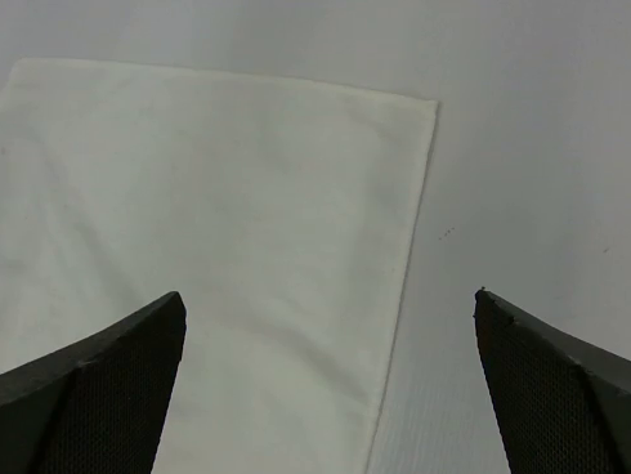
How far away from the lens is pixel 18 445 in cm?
7.1

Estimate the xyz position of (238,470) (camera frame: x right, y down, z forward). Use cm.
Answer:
(-5.7, 17.3, 37.8)

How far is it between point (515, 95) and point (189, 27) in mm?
317

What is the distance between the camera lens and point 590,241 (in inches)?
13.12

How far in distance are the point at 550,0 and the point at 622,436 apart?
402 mm

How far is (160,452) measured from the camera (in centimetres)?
40.3

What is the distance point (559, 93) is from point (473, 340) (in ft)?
0.632

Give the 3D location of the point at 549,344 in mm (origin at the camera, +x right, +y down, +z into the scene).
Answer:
(45, 21, 96)

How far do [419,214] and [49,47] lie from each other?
455 millimetres

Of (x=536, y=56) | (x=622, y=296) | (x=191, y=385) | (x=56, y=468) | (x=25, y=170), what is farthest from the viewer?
(x=25, y=170)

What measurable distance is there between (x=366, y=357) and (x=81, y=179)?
0.326 meters

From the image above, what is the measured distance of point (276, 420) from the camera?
0.377 metres

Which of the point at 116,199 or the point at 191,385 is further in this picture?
the point at 116,199

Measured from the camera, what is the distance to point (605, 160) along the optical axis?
34.1 cm

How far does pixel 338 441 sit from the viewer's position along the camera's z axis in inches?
14.14

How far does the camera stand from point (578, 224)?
1.109 ft

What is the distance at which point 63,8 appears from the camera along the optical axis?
565 millimetres

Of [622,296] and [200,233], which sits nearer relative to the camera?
[622,296]

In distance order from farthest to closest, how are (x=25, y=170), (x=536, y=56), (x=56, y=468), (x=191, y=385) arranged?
(x=25, y=170)
(x=191, y=385)
(x=536, y=56)
(x=56, y=468)

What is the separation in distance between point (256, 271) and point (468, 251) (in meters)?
0.166

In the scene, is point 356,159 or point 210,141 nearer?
point 356,159

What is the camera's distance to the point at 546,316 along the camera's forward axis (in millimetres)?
332

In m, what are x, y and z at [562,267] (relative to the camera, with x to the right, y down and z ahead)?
(0.168, 0.021, 0.335)
